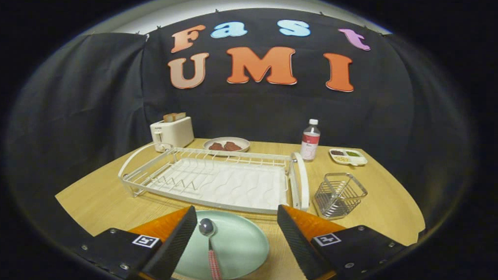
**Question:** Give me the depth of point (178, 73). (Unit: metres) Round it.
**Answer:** Close to 0.80 m.

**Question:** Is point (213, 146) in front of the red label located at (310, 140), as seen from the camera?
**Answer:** No

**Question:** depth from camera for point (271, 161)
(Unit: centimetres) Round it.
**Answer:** Depth: 57 cm.

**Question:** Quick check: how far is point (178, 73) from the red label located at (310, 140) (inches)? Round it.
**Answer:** They're about 32 in apart.

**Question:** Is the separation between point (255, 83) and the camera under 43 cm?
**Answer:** No

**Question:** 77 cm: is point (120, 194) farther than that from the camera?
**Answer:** No

